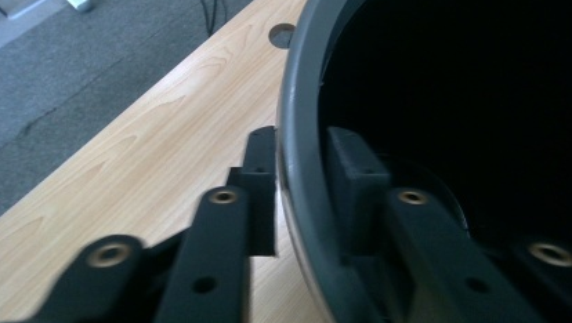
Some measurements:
### Give the depth of point (x=7, y=14) relative to the camera.
1.271 m

### Is point (x=87, y=75) farther from the camera than point (x=6, y=279)? (Y/N)
Y

### What depth would a depth sensor at the camera report for point (x=220, y=217)?
0.067 m

### Checking: how far is point (x=520, y=249) from point (x=87, y=75)?
1.436 m

### Point (x=540, y=250) and point (x=138, y=18): which of them is farther from the lens?
point (x=138, y=18)

### Is distance camera to point (x=520, y=249) smaller than 0.13 m? (Y/N)
Y

